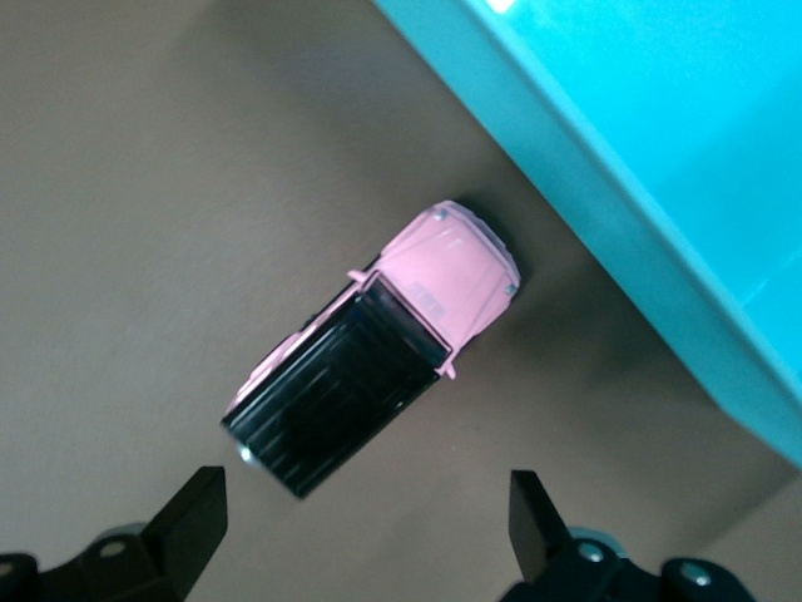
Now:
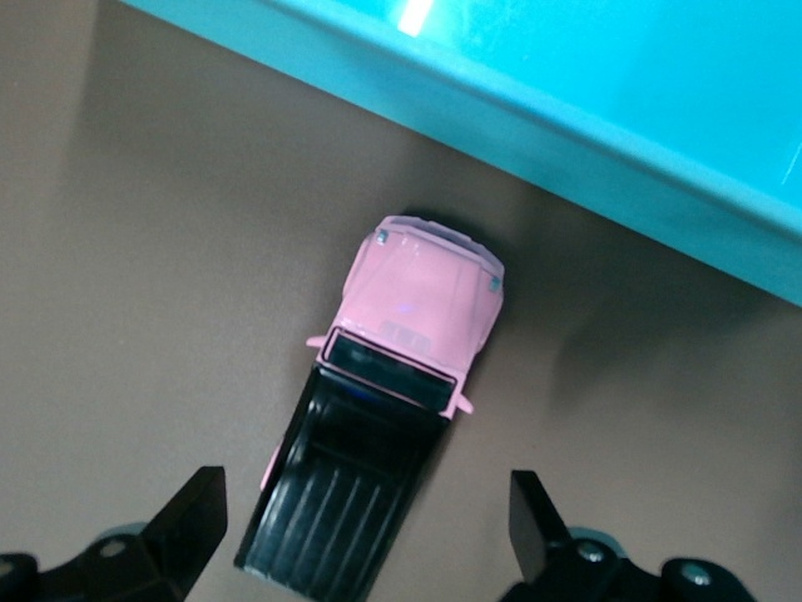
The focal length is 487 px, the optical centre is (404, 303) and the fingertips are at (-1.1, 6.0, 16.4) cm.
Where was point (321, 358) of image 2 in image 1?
[360, 289]
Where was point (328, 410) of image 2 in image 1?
[352, 331]
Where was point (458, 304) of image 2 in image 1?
[477, 292]
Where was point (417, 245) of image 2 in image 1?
[465, 233]
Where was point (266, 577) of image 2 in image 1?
[243, 441]
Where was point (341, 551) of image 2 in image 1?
[313, 443]
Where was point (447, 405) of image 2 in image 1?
[441, 366]
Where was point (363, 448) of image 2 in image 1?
[366, 371]
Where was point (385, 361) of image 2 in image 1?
[403, 313]
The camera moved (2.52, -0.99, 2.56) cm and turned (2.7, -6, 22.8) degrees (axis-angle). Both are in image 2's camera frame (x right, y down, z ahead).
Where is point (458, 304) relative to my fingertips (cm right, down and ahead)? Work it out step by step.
Same point in image 1: (477, 292)
Lens distortion: small
Corrected for the turn = (477, 292) rotated by (-2.7, 6, -22.8) degrees = (523, 276)
Parallax in x = 523 − 458 = 65 px
Pixels from centre = 523 − 404 = 119 px
Depth = (focal length × move right − pixels from centre × move ahead) ÷ parallax = (487 × 2.52 − 119 × 2.56) ÷ 65 = (1227.24 − 304.64) ÷ 65 = 922.6 ÷ 65 = 14.2 cm
Right of the camera = (x − centre x) × depth ÷ focal length = (458 − 404) × 14.2 ÷ 487 = 1.6 cm
Down from the camera = (y − centre y) × depth ÷ focal length = (304 − 303) × 14.2 ÷ 487 = 0.0 cm
From the fingertips = (right, down, depth) − fingertips = (1.6, 0.0, 14.2) − (-1.1, 6.0, 16.4) = (2.7, -6.0, -2.2) cm
Would closing now pinch that exact spot? no
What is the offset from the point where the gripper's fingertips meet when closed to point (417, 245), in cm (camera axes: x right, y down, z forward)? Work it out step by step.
Same point in image 1: (465, 233)
Lens distortion: small
Corrected for the turn = (465, 233) rotated by (-2.7, 6, -22.8) degrees = (488, 226)
Parallax in x = 488 − 417 = 71 px
Pixels from centre = 488 − 404 = 84 px
Depth = (focal length × move right − pixels from centre × move ahead) ÷ parallax = (487 × 2.52 − 84 × 2.56) ÷ 71 = (1227.24 − 215.04) ÷ 71 = 1012.2 ÷ 71 = 14.3 cm
Right of the camera = (x − centre x) × depth ÷ focal length = (417 − 404) × 14.3 ÷ 487 = 0.4 cm
Down from the camera = (y − centre y) × depth ÷ focal length = (245 − 303) × 14.3 ÷ 487 = -1.7 cm
From the fingertips = (right, down, depth) − fingertips = (0.4, -1.7, 14.3) − (-1.1, 6.0, 16.4) = (1.5, -7.7, -2.1) cm
Would closing now pinch that exact spot? no
